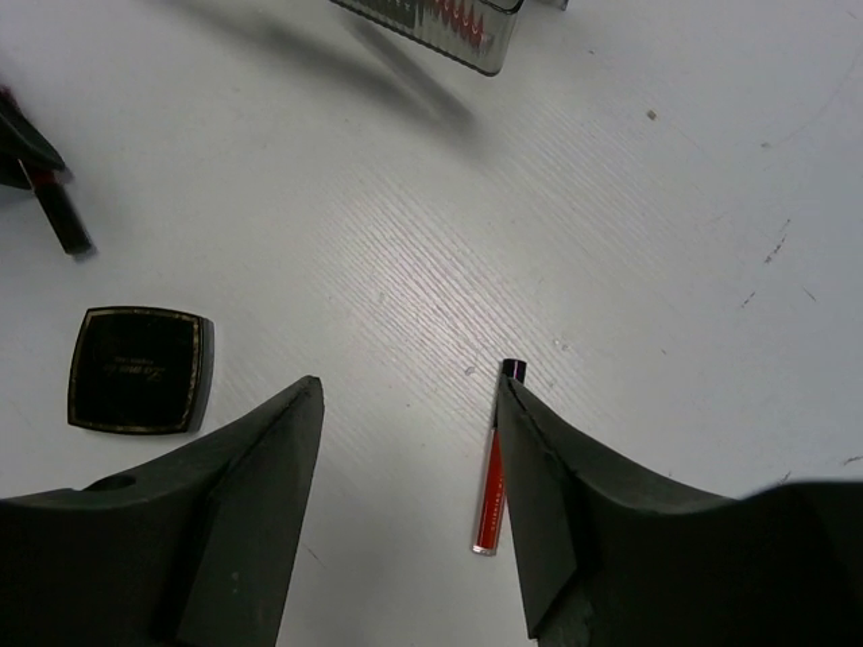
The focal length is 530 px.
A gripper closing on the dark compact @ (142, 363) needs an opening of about 6.9cm.
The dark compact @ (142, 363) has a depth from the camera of 27.2cm.
